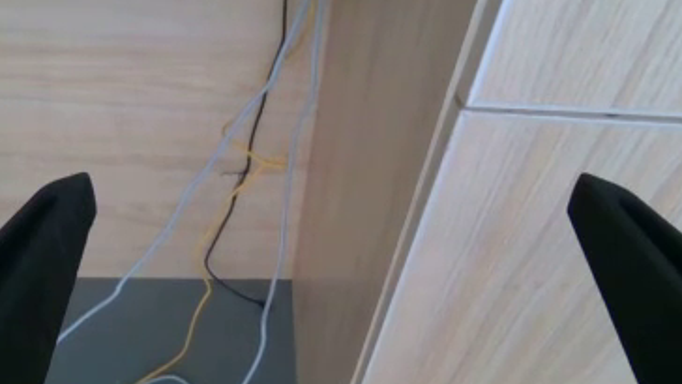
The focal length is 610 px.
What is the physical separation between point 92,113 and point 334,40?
37.7 centimetres

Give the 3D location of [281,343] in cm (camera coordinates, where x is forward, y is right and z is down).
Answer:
(109.5, -10.3, 26.9)

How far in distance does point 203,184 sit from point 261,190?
3.68 inches

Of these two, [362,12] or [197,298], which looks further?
[197,298]

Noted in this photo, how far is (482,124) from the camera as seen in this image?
0.371 m

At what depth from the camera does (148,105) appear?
90.5 centimetres

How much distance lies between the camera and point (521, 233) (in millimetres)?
444

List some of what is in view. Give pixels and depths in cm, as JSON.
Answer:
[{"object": "drawer fronts", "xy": [667, 0], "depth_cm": 32.8}]

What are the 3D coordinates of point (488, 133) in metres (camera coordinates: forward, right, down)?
(0.377, 0.083, -0.031)

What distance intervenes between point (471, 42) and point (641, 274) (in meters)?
0.256

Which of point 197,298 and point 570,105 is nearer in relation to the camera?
point 570,105

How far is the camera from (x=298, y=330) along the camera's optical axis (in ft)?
3.333

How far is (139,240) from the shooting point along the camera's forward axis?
1.088m

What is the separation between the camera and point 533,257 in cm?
46.5

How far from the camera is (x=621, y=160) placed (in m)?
0.402

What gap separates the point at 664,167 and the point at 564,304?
0.146m

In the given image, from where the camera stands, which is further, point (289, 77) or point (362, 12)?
point (289, 77)

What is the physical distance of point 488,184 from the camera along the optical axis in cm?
40.6
